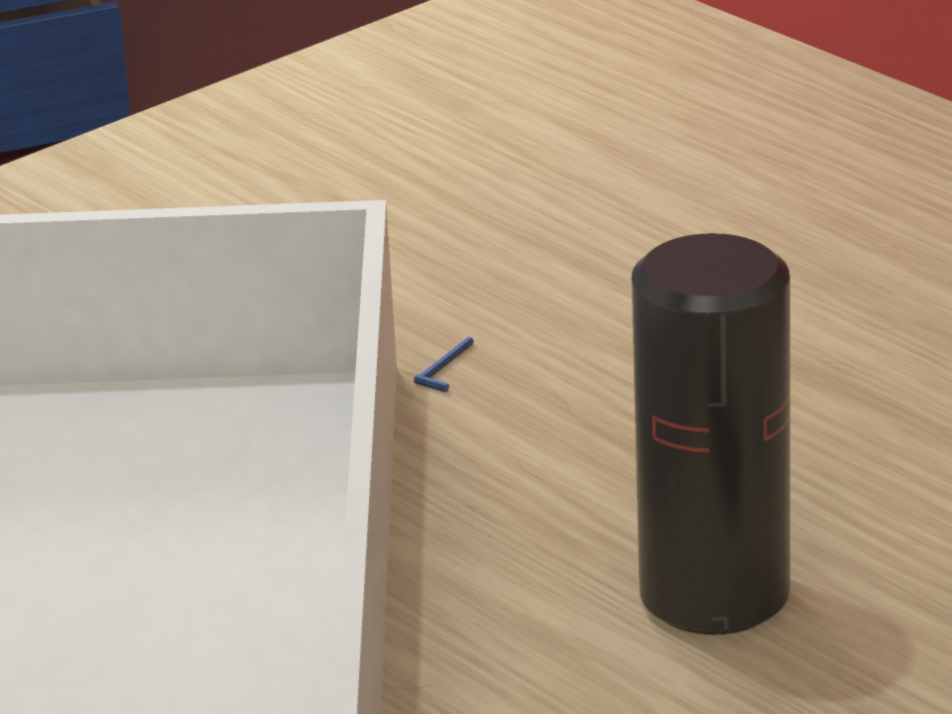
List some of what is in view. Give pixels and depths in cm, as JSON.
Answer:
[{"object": "can", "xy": [712, 431], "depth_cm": 115.8}]

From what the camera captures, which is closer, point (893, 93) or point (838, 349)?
point (838, 349)

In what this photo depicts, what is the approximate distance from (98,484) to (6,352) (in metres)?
0.091

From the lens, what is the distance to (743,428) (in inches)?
45.64

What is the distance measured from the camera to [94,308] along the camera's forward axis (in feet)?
4.449

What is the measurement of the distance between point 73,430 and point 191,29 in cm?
200.2

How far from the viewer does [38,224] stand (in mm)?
1338

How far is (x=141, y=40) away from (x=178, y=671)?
2.150 m

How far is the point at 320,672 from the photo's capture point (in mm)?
1188

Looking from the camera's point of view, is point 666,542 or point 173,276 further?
point 173,276

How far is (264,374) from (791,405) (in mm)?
209

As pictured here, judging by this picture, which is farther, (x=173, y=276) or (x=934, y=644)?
(x=173, y=276)

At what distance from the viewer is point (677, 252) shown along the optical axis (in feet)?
3.822

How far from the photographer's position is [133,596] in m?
1.235

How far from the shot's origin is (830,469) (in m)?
1.295

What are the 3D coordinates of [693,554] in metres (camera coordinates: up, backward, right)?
(-0.068, -1.183, 0.074)

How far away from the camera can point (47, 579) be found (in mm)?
1247

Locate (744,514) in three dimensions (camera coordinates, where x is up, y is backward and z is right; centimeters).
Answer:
(-5.3, -117.6, 9.1)
